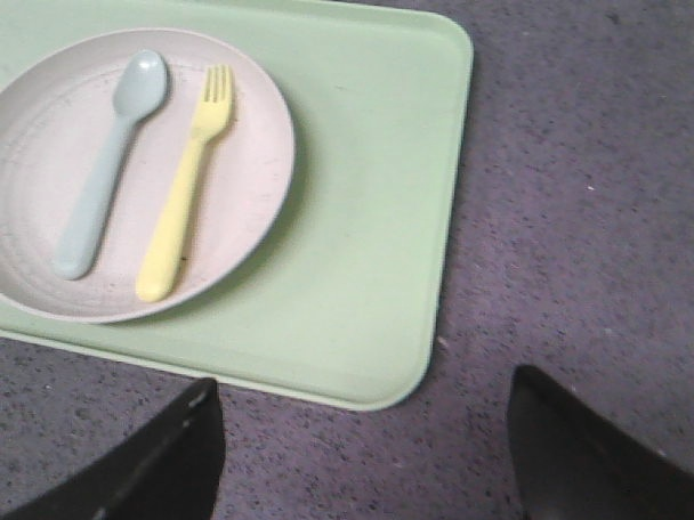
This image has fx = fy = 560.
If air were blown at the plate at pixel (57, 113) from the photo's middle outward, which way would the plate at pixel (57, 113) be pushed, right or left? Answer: left
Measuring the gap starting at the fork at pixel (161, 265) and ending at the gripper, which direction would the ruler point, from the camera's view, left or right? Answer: right
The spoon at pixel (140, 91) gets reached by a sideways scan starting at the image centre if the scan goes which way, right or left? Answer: left
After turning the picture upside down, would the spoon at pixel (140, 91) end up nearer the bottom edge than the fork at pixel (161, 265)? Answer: yes
